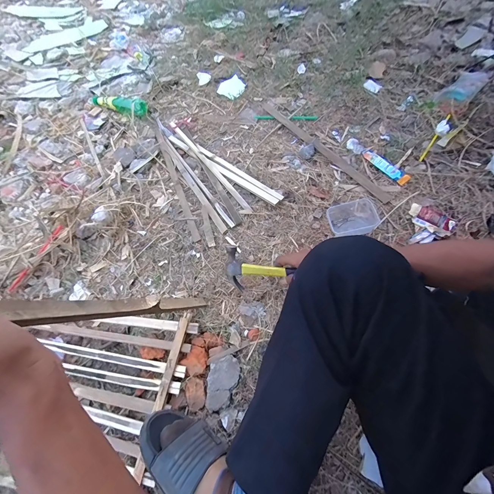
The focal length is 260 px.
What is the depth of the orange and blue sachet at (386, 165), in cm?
72.3
